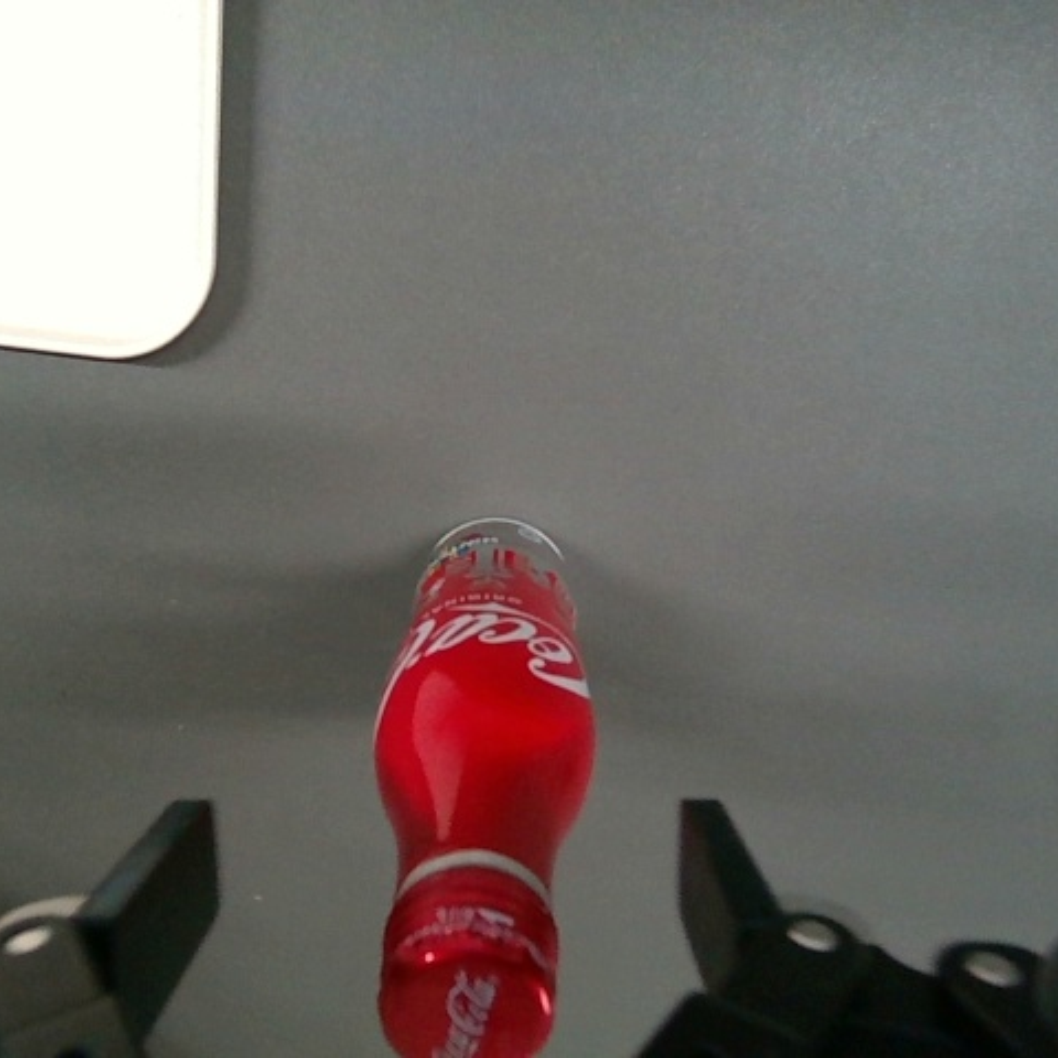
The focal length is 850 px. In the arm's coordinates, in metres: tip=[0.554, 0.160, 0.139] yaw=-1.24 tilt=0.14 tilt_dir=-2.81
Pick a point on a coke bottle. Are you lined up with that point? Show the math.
Coke bottle: pixel (481, 785)
Going straight down, the gripper lands at: (437, 821)
Error right in the picture ≈ 0.008 m
Error up in the picture ≈ 0.005 m
Picture right, in the arm's axes = (cos(yaw), sin(yaw)) = (cos(-1.24), sin(-1.24)) = (0.325, -0.946)
Picture up, in the arm's axes = (-sin(yaw), cos(yaw)) = (0.946, 0.325)
Move = error right × picture right + error up × picture up = 0.008 × (0.325, -0.946) + 0.005 × (0.946, 0.325) = (0.007, -0.006) m
Target = tip + move = (0.554, 0.160) + (0.007, -0.006) = (0.561, 0.154) m
Distance to move = √(0.007² + (-0.006)²) = 0.009 m
Lined up (within 0.02 m)? 0.009 < 0.02, so yes
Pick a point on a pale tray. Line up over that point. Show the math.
Pale tray: pixel (20, 179)
Going straight down, the gripper lands at: (437, 821)
Error right in the picture ≈ -0.132 m
Error up in the picture ≈ 0.131 m
Picture right, in the arm's axes = (cos(yaw), sin(yaw)) = (cos(-1.24), sin(-1.24)) = (0.325, -0.946)
Picture up, in the arm's axes = (-sin(yaw), cos(yaw)) = (0.946, 0.325)
Move = error right × picture right + error up × picture up = -0.132 × (0.325, -0.946) + 0.131 × (0.946, 0.325) = (0.081, 0.167) m
Target = tip + move = (0.554, 0.160) + (0.081, 0.167) = (0.635, 0.327) m
Distance to move = √(0.081² + 0.167²) = 0.186 m
Already lined up (within 0.02 m)? 0.186 ≥ 0.02, so no
